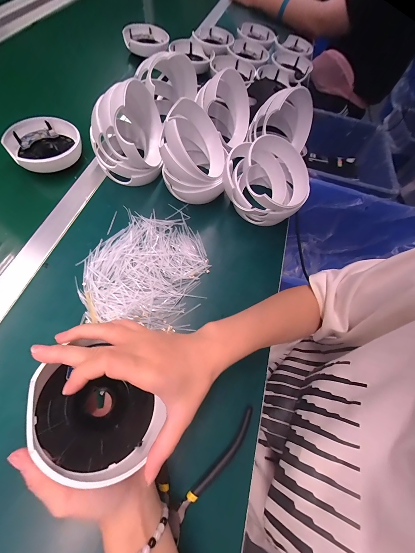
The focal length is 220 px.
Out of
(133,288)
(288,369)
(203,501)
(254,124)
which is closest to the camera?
(203,501)

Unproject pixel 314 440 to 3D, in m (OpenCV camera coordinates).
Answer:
(0.098, 0.150, 0.204)

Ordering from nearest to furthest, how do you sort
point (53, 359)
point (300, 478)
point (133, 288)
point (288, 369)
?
1. point (53, 359)
2. point (300, 478)
3. point (133, 288)
4. point (288, 369)

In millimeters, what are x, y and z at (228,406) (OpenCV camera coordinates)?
(27, 164, 281)

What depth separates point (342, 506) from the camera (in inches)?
6.83

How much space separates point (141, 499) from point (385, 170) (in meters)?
1.401

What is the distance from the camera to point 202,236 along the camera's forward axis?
0.381 meters

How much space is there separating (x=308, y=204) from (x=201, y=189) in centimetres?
60.2

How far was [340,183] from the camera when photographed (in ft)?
2.598

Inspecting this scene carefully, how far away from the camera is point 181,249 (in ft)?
1.179

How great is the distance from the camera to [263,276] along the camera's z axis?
1.227 feet

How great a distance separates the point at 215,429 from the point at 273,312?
0.522 feet

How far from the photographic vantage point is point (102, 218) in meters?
0.378

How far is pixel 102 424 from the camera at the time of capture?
20.0 centimetres

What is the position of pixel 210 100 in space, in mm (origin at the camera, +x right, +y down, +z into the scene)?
(5, -290, 370)

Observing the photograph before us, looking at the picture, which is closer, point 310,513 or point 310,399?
point 310,513

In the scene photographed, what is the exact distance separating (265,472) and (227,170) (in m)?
0.448

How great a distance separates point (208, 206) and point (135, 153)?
145mm

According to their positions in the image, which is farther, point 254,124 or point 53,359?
point 254,124

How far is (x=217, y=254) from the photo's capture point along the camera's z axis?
372 mm

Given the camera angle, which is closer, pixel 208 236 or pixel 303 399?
pixel 303 399

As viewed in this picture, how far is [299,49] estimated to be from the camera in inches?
30.27

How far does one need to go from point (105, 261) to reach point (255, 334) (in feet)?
0.781
